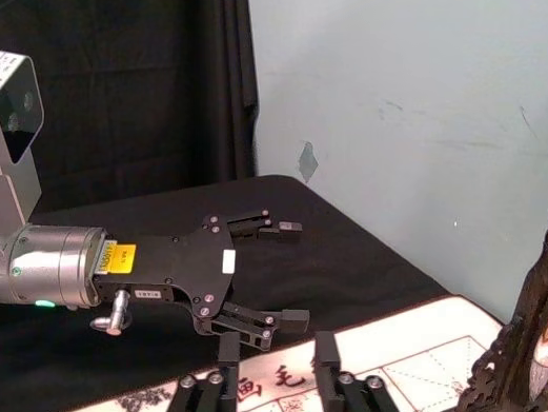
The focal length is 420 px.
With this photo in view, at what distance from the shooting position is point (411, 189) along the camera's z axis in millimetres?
510

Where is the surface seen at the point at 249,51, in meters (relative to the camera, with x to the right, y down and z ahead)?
(-0.052, -0.328, 0.884)

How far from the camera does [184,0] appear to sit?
2.708ft

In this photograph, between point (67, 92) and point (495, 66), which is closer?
point (495, 66)

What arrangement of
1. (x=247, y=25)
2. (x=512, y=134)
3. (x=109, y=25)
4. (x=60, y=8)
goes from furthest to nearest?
(x=247, y=25) → (x=109, y=25) → (x=60, y=8) → (x=512, y=134)

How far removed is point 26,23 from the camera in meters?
0.685

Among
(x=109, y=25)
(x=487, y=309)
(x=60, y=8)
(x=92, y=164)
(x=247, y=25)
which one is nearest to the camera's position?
(x=487, y=309)

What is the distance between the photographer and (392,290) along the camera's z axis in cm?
47.0

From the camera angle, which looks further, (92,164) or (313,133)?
(92,164)

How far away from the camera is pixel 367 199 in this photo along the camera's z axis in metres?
0.599

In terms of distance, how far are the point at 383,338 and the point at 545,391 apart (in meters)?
0.149

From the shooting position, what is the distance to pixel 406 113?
1.629ft

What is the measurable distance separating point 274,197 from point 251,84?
317 millimetres

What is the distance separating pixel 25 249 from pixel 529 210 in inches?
16.16

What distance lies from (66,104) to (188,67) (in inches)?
10.10

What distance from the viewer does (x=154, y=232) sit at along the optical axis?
2.013 ft

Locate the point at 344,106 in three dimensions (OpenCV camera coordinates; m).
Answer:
(0.103, -0.145, 0.614)

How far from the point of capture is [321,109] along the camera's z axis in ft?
2.217

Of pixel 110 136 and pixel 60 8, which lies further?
pixel 110 136

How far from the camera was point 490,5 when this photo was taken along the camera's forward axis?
1.239ft

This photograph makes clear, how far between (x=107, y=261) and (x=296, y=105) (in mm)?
537

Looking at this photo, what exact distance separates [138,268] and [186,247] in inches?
1.45

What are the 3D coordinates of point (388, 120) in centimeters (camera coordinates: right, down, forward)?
(14.4, -10.7, 52.8)
